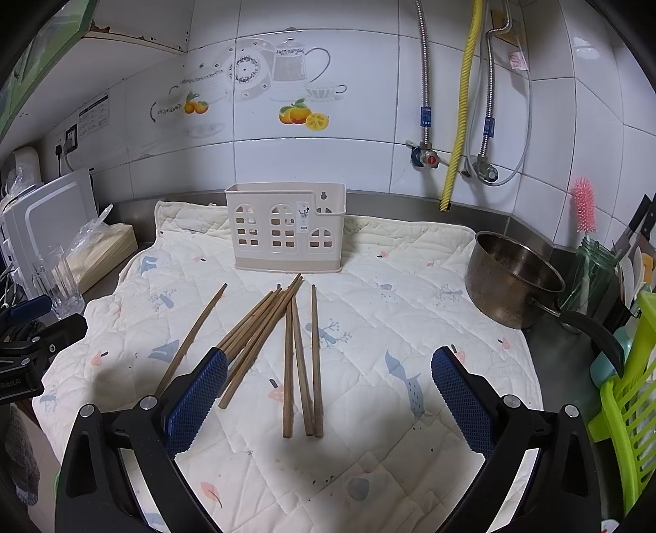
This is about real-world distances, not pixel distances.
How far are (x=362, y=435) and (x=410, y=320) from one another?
0.600ft

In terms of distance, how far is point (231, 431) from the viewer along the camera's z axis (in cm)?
19.2

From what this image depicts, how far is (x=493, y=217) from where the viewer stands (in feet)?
1.56

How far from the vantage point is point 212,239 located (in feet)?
1.67

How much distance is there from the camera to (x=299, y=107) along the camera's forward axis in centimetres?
41.1

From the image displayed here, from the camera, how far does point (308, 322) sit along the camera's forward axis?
32.9cm

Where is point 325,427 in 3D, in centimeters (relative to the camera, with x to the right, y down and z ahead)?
(-0.2, 13.7, 20.5)

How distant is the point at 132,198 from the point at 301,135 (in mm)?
495

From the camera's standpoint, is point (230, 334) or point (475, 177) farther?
point (475, 177)

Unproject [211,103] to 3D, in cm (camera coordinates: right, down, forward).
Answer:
(-24.5, -37.2, 40.0)

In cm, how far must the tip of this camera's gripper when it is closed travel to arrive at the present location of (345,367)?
15.2

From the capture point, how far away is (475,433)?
62 millimetres

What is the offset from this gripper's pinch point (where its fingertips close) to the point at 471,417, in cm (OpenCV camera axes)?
(4.8, 1.1, -6.2)

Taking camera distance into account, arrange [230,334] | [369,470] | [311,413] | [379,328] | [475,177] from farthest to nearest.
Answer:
[475,177] > [379,328] > [230,334] > [311,413] > [369,470]

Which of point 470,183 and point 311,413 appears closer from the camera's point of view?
point 311,413

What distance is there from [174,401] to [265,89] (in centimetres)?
53.3

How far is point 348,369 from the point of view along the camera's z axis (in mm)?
265

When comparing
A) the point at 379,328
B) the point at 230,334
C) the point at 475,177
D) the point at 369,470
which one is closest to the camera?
the point at 369,470

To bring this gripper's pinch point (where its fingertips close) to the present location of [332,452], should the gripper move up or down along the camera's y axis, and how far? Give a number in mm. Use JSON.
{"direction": "down", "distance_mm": 115}

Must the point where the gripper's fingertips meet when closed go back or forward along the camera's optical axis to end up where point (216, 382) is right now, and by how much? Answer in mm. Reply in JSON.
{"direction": "back", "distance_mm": 37}

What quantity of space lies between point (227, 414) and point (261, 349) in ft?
0.30

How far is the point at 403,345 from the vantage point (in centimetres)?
29.6

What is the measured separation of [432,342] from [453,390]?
0.24 m

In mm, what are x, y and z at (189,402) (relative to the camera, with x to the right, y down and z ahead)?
(-47, 42, 69)

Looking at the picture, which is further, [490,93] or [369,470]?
[490,93]

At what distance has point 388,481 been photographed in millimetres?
157

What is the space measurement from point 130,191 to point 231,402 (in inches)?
25.18
